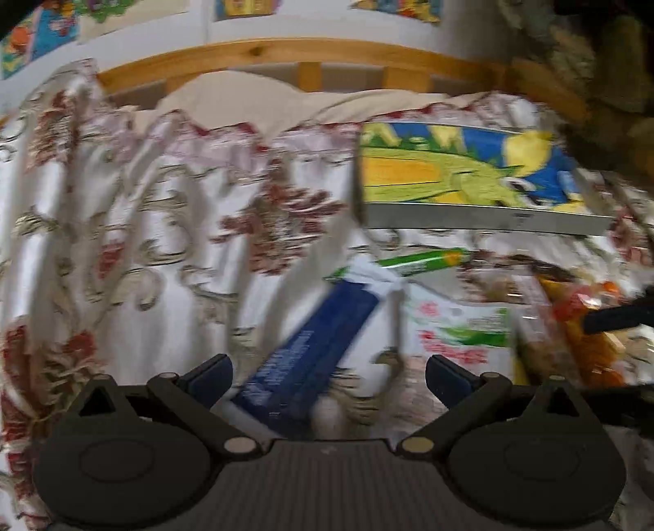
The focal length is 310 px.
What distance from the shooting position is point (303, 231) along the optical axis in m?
0.298

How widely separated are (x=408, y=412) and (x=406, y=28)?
0.763m

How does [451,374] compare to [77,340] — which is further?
[77,340]

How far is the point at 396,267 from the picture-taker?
0.876 feet

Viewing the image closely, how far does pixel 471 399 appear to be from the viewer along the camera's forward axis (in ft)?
0.251

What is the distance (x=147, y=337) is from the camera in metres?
0.162

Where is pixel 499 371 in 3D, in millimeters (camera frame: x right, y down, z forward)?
(119, 61, 184)

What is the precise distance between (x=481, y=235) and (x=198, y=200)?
0.316 m

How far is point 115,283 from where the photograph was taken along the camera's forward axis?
19.4 centimetres

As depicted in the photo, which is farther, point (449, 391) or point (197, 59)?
point (197, 59)

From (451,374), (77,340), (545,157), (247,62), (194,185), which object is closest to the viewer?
(451,374)

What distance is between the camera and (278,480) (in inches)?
1.90

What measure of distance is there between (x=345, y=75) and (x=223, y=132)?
0.319 meters

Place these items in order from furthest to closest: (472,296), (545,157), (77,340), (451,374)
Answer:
(545,157), (472,296), (77,340), (451,374)

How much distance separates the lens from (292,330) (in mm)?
205

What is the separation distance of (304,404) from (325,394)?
0.045 feet

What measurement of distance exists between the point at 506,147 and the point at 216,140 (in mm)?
479

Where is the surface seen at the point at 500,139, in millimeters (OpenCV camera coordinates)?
(307, -260, 438)

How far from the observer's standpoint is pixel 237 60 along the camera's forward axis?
43.5 centimetres

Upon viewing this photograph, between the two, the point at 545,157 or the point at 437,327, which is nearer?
the point at 437,327

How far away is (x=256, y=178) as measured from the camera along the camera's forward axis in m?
0.364

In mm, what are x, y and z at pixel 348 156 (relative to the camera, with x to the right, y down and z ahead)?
(27, -189, 424)

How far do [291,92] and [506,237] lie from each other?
0.435 m
